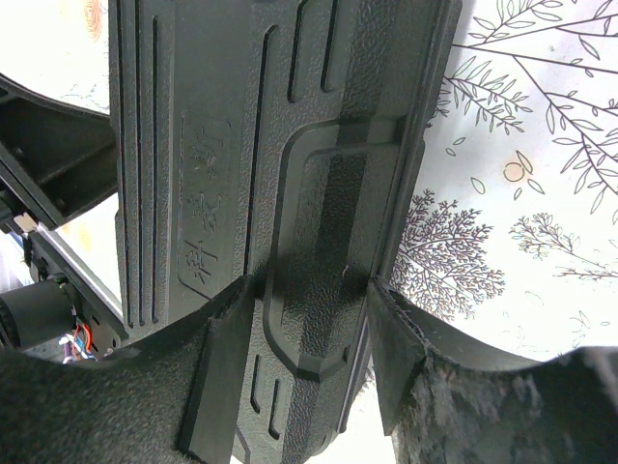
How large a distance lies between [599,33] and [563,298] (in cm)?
9.4

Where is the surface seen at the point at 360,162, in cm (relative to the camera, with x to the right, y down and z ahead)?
(1.5, -2.2, 11.5)

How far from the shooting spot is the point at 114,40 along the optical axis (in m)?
0.167

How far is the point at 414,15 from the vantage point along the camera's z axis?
0.104 meters

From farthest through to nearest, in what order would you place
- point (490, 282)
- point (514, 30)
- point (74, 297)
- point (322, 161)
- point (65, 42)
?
1. point (74, 297)
2. point (65, 42)
3. point (490, 282)
4. point (514, 30)
5. point (322, 161)

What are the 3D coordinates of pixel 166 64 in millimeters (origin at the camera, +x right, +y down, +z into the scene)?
(-59, -69, 151)

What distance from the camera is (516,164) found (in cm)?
14.5

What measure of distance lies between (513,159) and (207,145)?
119 mm

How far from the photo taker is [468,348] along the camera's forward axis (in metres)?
0.076

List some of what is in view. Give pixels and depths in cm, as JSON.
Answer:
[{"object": "case", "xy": [290, 145], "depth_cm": 12.1}]

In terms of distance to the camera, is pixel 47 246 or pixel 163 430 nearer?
pixel 163 430

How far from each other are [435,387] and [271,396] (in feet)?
0.347

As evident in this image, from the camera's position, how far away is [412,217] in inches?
6.88

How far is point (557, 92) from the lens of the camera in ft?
0.434

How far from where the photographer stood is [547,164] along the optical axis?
0.139m

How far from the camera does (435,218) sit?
0.553ft

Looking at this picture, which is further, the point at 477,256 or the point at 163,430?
the point at 477,256

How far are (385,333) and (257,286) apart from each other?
0.058 meters
